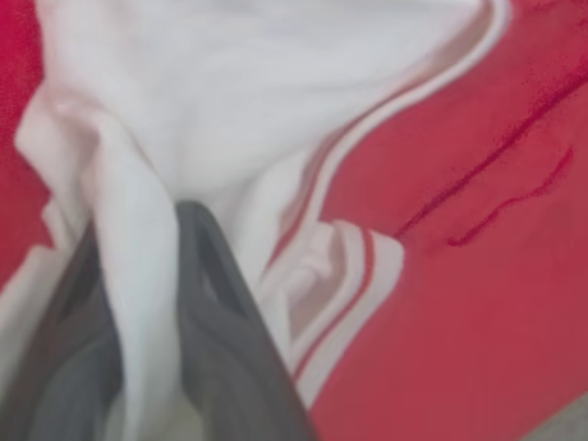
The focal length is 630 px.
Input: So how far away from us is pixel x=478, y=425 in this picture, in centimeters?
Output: 16 cm, roughly.
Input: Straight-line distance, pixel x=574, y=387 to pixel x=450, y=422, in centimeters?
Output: Best guess: 4 cm.
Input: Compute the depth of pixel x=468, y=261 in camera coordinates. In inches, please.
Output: About 6 in.
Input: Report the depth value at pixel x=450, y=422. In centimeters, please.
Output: I'd say 16 cm.
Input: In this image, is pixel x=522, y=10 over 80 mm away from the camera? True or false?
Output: true
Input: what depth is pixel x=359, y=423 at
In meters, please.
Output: 0.15 m.
